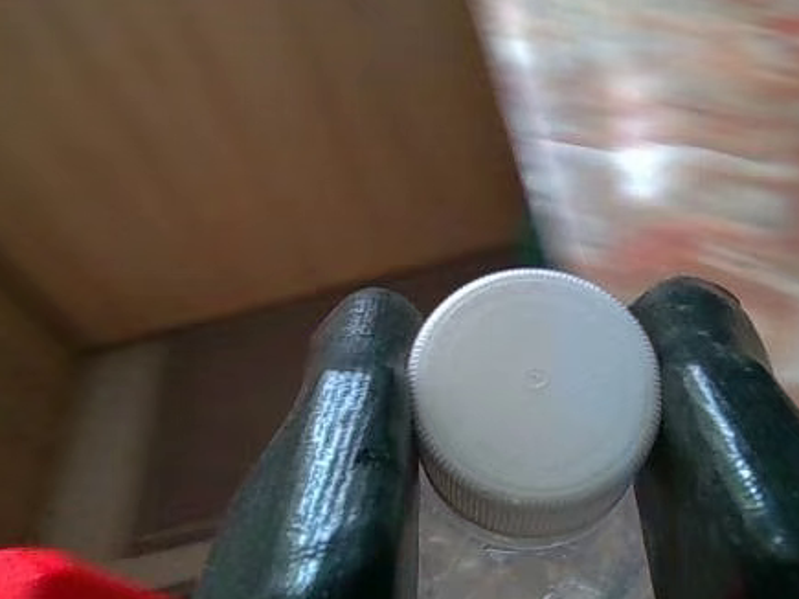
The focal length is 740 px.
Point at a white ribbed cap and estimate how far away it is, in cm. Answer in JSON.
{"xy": [533, 368], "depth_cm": 8.2}
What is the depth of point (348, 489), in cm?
6.2
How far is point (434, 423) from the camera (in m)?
0.079
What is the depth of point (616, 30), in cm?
48.7
